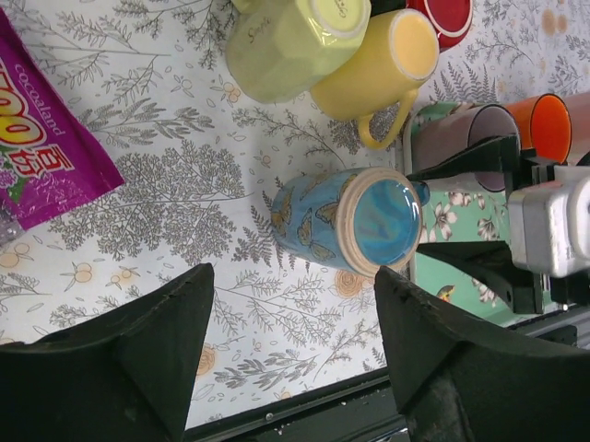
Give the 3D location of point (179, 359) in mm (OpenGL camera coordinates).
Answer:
(-35, -40, -106)

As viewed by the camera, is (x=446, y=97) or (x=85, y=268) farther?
(x=446, y=97)

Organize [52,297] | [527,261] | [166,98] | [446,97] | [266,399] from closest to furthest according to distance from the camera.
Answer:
[527,261]
[52,297]
[166,98]
[266,399]
[446,97]

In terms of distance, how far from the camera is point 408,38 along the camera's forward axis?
281 mm

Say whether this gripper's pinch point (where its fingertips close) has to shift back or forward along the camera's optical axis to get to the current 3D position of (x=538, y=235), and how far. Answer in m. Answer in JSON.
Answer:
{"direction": "forward", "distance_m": 0.020}

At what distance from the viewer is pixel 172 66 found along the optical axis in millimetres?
295

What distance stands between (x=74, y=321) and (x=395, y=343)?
10.16 inches

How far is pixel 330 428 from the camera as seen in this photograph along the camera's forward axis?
0.394 m

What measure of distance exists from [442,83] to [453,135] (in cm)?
13.0

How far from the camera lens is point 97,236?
276mm

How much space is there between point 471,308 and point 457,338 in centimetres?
48.1

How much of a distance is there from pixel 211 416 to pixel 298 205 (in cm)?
21.1

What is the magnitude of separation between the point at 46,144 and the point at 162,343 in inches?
7.12

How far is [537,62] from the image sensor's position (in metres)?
0.546

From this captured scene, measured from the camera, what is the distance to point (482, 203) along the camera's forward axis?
49.2 cm

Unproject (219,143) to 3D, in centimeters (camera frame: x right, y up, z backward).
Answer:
(-6.8, 7.2, -31.8)

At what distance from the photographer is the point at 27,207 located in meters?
0.204

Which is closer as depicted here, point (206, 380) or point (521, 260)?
point (521, 260)

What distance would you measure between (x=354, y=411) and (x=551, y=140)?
408 mm

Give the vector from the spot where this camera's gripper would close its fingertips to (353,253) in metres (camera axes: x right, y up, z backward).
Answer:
(0.042, -0.001, -0.104)

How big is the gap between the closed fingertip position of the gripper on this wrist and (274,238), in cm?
20.1

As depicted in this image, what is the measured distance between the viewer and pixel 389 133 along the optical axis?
34.3cm

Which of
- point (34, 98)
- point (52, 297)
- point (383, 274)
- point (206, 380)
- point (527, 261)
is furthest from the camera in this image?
point (206, 380)

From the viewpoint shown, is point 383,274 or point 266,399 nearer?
point 383,274

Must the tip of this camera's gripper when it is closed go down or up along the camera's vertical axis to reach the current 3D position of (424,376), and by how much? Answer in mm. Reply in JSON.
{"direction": "down", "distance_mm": 19}

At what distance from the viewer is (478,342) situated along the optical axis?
6.9 cm

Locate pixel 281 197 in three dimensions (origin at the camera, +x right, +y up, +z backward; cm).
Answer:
(-1.4, 2.5, -33.3)
